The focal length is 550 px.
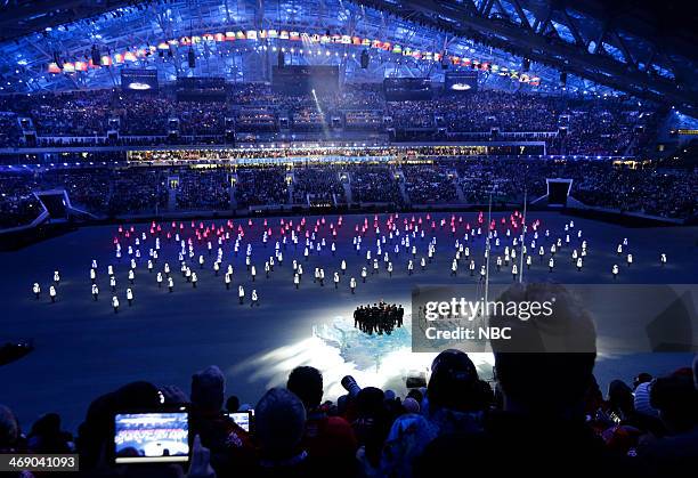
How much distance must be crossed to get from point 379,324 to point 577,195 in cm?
3924

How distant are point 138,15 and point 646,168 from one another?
49.4 meters

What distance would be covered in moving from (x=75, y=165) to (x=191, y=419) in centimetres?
5336

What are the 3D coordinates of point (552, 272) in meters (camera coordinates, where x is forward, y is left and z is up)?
(24.83, -9.27, -1.51)

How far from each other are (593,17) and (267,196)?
30.4m

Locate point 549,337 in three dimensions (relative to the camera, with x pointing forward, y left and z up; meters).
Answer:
(2.04, -0.75, -0.37)

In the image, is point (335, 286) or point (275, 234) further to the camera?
point (275, 234)

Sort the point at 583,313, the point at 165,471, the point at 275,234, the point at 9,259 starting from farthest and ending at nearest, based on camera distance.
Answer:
1. the point at 275,234
2. the point at 9,259
3. the point at 165,471
4. the point at 583,313

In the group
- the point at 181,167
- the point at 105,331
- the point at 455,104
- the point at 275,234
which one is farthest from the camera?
the point at 455,104

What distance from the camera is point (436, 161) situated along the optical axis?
58.2 meters

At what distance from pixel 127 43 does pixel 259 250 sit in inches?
1528

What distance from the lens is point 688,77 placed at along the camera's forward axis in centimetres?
2738

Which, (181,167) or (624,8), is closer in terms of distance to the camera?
(624,8)

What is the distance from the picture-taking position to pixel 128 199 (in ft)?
152

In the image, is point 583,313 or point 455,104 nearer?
point 583,313

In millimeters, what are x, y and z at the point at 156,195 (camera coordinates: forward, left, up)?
(47406, 16716, 3770)

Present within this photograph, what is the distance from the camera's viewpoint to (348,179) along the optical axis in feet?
174

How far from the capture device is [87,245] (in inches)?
1280

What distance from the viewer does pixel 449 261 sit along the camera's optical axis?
2681 cm

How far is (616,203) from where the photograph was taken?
4481cm

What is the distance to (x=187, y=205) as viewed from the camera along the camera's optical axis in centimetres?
4616

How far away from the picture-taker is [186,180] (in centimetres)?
5078

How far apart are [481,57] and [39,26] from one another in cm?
4734
